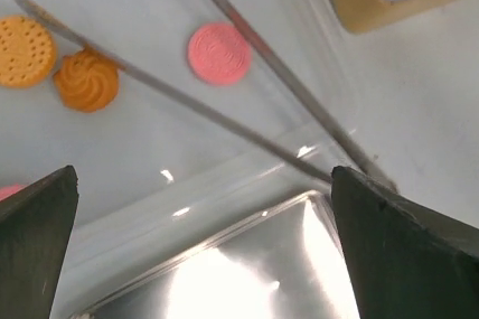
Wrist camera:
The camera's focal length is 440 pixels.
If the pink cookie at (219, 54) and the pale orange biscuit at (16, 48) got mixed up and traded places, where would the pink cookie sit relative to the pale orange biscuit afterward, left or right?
Left.

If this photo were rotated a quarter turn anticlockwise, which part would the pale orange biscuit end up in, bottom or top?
Bottom.

